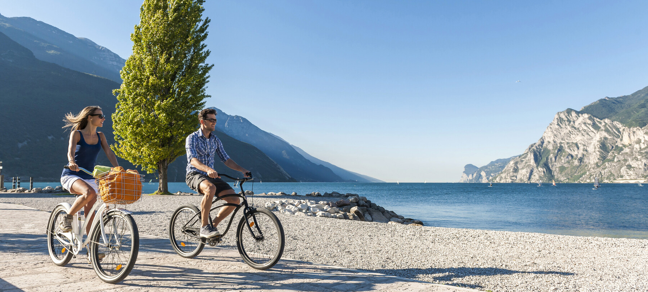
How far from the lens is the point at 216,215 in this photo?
191 inches

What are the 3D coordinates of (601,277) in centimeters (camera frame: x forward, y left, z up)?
(509, -436, -206)

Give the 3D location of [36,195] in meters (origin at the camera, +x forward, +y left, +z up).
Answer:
(21.11, 18.74, -3.22)

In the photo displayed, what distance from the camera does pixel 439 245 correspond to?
7332 millimetres

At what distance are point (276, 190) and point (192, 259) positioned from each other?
75285 millimetres

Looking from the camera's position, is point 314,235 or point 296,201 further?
point 296,201

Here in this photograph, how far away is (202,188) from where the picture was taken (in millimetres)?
4469

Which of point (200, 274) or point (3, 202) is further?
point (3, 202)

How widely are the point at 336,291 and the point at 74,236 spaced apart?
11.1 ft

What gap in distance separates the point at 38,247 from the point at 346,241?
579 centimetres

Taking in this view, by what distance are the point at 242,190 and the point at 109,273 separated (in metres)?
1.77

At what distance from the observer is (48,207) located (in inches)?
530

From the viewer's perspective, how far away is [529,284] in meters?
4.56

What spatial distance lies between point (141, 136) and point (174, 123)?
6.77ft

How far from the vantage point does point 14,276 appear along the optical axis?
378 centimetres

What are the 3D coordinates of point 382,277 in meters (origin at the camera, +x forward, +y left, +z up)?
(4.17, -0.75, -1.69)

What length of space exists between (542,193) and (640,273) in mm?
87905

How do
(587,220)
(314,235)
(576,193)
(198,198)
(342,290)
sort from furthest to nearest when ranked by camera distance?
(576,193), (587,220), (198,198), (314,235), (342,290)

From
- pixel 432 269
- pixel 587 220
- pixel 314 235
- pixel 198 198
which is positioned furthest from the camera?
pixel 587 220

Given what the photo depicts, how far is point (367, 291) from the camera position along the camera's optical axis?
11.6 ft

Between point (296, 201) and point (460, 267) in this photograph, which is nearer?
point (460, 267)

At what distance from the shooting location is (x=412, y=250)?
21.9 feet

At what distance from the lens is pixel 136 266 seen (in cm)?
433
